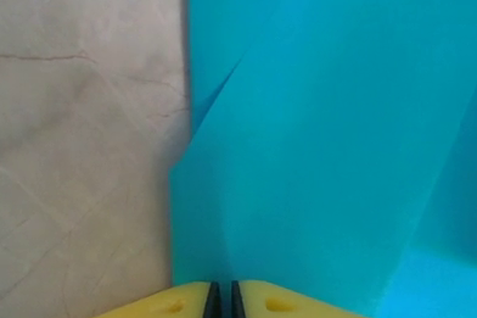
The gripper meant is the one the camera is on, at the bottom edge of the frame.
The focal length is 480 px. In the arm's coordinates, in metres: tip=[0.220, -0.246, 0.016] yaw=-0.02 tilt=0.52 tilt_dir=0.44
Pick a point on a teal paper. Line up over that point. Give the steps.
Teal paper: pixel (394, 42)
Where the gripper would land: (223, 304)
Offset right in the picture ~ 0.034 m
Offset up in the picture ~ 0.050 m
Picture right, in the arm's axes = (cos(yaw), sin(yaw)) = (cos(-0.02), sin(-0.02)) = (1.000, -0.020)
Picture up, in the arm's axes = (-sin(yaw), cos(yaw)) = (0.020, 1.000)
Move = offset right * picture right + offset up * picture up = 0.034 * (1.000, -0.020) + 0.050 * (0.020, 1.000) = (0.035, 0.049) m
New position = tip + move = (0.220, -0.246) + (0.035, 0.049) = (0.255, -0.197) m
Distance to move = sqrt(0.035**2 + 0.049**2) = 0.060 m
Lined up already (within 0.02 m)? 0.060 >= 0.02, so no
